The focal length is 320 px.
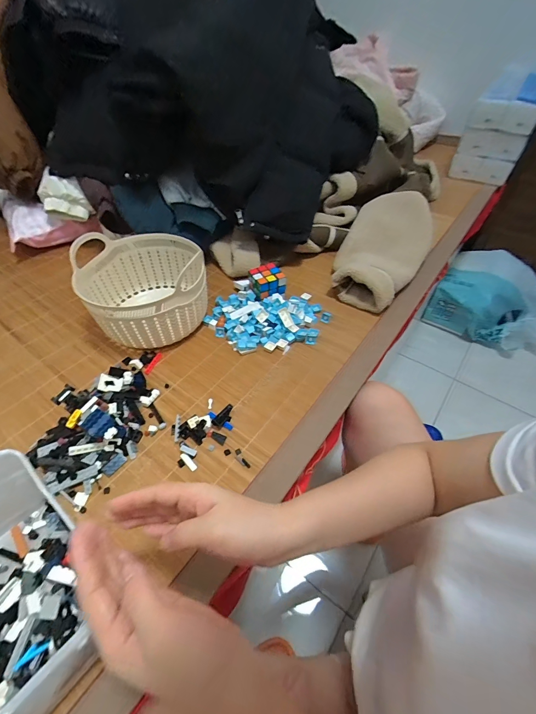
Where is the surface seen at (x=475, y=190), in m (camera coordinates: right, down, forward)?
(0.701, -0.564, 1.087)

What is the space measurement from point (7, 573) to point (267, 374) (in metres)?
0.423

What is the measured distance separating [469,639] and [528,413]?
115.6 cm

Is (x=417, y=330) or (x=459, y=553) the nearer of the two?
(x=459, y=553)

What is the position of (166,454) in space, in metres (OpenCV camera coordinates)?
(-0.150, 0.143, 0.474)

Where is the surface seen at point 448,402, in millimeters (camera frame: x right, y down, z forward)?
(665, 169, 1185)

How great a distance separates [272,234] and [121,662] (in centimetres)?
71.6

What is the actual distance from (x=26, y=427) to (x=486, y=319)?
146.9 centimetres

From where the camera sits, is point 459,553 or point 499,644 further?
point 459,553

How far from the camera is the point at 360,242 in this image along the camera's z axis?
76.2 cm

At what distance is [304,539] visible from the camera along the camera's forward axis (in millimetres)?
271

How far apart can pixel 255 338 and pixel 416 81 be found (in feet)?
4.457

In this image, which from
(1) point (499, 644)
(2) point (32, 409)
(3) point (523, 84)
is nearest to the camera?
(1) point (499, 644)

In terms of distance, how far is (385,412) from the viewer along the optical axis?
0.521 metres

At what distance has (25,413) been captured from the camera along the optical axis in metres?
0.516

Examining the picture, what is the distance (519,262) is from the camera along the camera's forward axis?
4.274 feet

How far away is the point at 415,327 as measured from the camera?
1313 millimetres

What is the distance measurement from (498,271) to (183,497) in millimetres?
1472

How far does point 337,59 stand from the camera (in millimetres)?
1263

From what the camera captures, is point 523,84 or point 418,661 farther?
point 523,84

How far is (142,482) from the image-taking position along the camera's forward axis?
17.63 inches

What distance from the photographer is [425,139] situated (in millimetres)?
1295

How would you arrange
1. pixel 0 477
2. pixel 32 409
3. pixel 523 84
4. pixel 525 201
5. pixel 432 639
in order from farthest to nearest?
pixel 525 201, pixel 523 84, pixel 32 409, pixel 0 477, pixel 432 639
